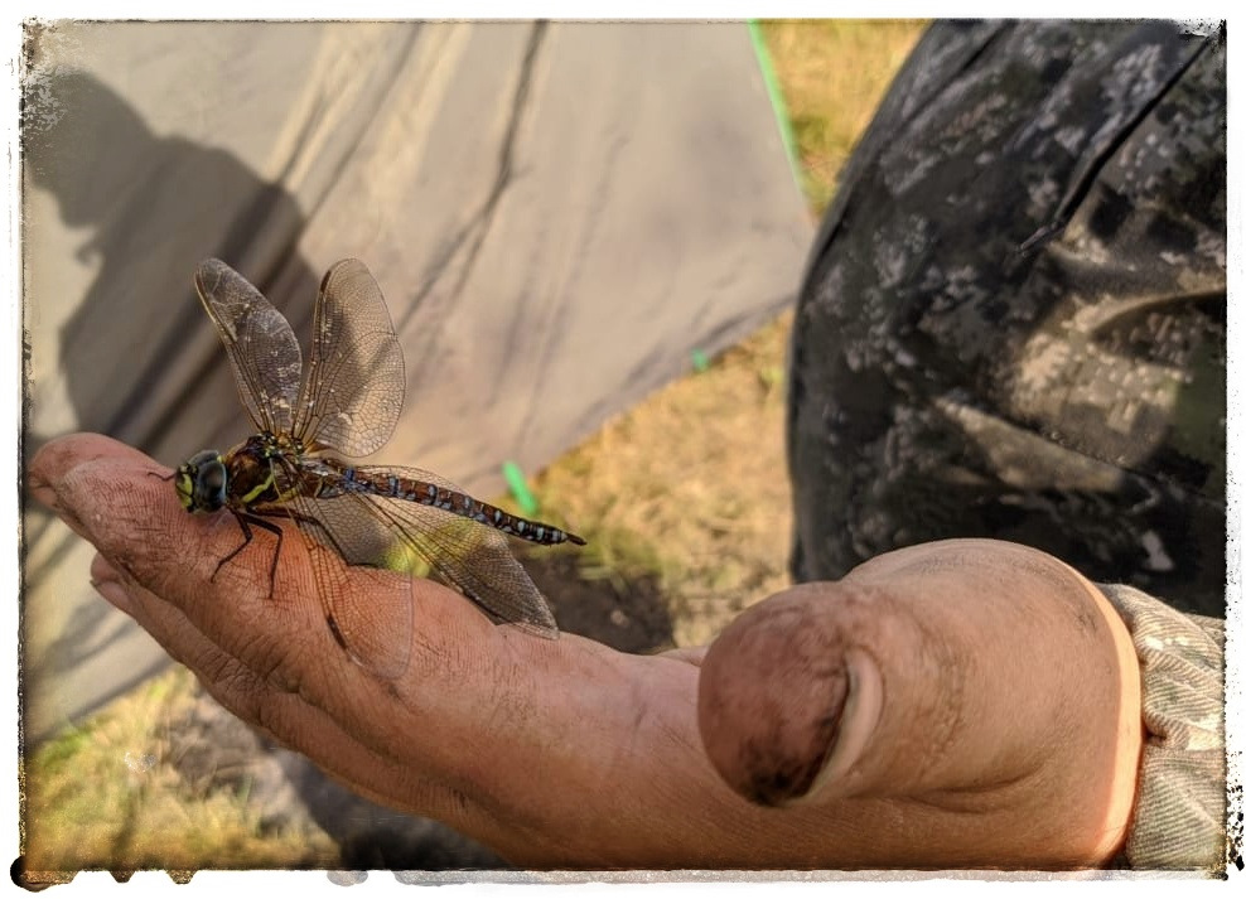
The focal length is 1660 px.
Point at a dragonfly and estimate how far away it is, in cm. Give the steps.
Location: (342, 486)
Edge pixels: (202, 262), (546, 637)
Size in pixels = sqrt((546 - 202)^2 + (637 - 262)^2) = 509 px
Physical size: about 7.5 cm
Depth = focal length * physical size / size in pixels = 1660 * 7.5 / 509 = 24.5 cm
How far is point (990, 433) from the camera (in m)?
0.254
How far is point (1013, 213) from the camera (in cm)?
25.8
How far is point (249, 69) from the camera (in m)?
0.353
